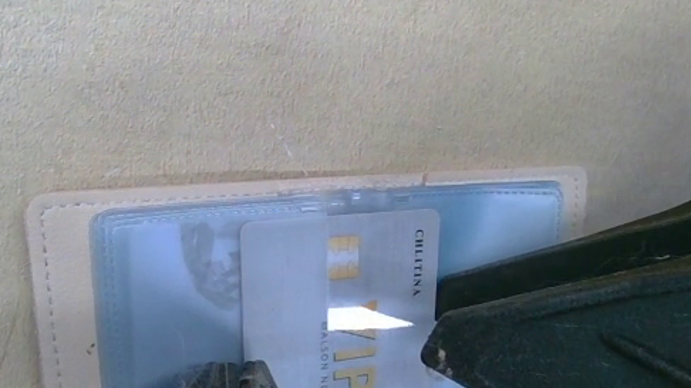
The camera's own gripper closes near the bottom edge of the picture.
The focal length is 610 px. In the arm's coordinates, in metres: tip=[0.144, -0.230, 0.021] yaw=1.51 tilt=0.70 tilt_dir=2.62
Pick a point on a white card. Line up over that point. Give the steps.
White card: at (337, 272)
Going straight down, the gripper lands at: (223, 358)
Offset right in the picture ≈ 0.031 m
Offset up in the picture ≈ 0.022 m
Picture right, in the arm's axes = (cos(yaw), sin(yaw)) = (cos(1.51), sin(1.51)) = (0.061, 0.998)
Picture up, in the arm's axes = (-sin(yaw), cos(yaw)) = (-0.998, 0.061)
Move = offset right × picture right + offset up × picture up = 0.031 × (0.061, 0.998) + 0.022 × (-0.998, 0.061) = (-0.020, 0.032) m
New position = tip + move = (0.144, -0.230) + (-0.020, 0.032) = (0.124, -0.198) m
Distance to move = √((-0.020)² + 0.032²) = 0.038 m
Lined up to begin with (within 0.02 m)? 0.038 ≥ 0.02, so no
